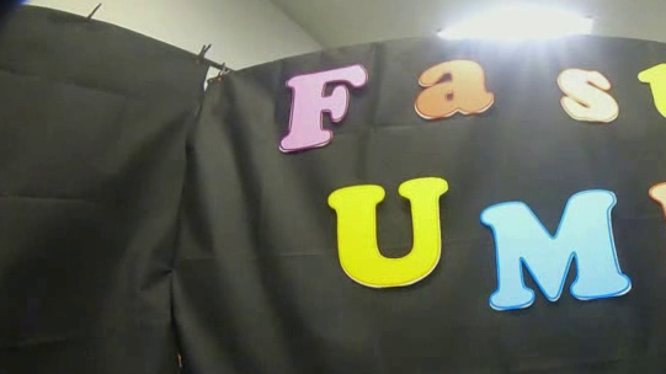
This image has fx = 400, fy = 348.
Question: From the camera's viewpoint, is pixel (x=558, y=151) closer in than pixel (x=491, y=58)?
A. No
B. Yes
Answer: B

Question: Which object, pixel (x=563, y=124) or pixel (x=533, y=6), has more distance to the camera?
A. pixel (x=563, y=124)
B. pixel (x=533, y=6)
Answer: B

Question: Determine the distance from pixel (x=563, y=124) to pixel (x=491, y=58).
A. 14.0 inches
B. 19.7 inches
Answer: A

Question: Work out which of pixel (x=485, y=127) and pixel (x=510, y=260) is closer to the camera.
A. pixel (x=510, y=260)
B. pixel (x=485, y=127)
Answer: A

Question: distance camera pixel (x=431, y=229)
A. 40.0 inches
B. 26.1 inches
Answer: A

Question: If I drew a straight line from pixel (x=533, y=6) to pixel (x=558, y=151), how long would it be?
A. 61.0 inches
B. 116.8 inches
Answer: A

